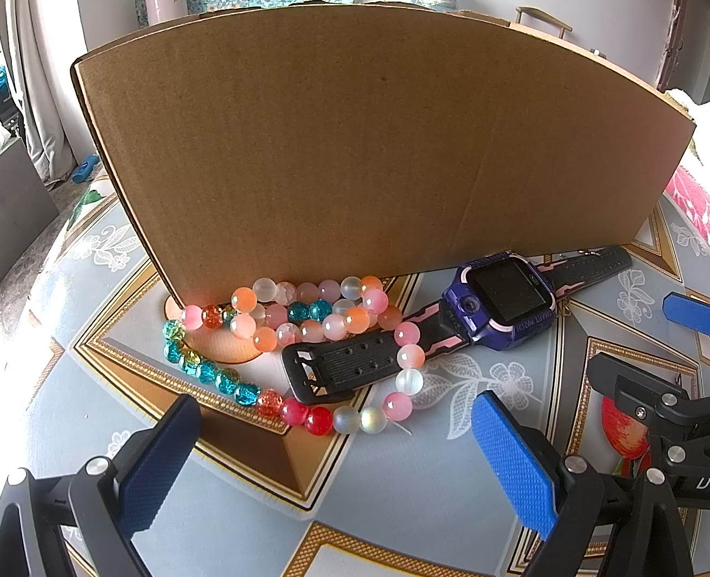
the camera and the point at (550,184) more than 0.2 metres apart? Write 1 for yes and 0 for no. 0
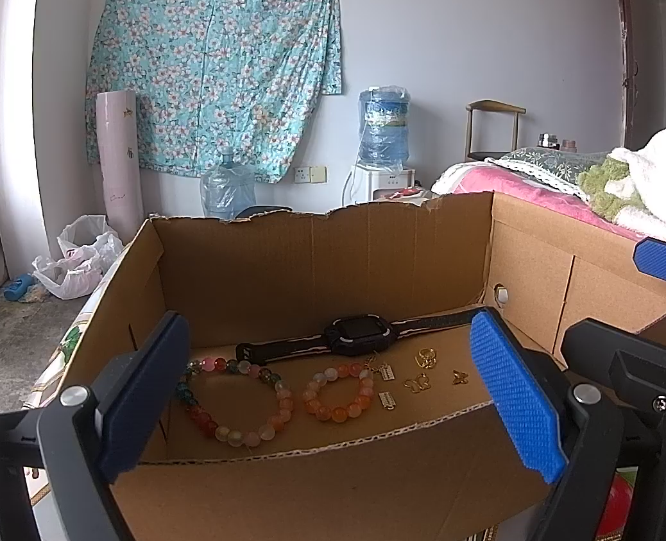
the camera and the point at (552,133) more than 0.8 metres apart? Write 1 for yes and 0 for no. 1
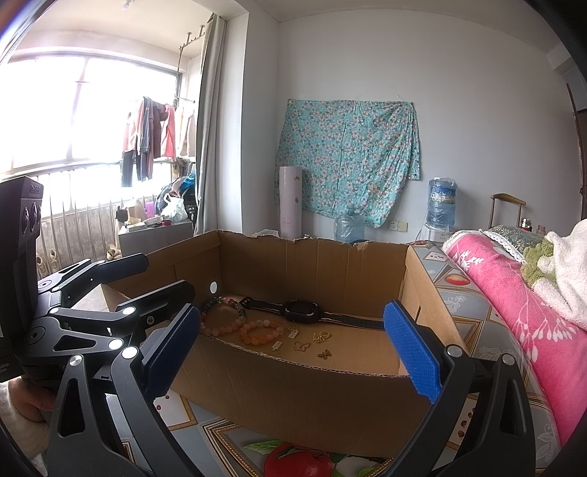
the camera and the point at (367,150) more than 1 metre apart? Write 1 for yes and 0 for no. 1
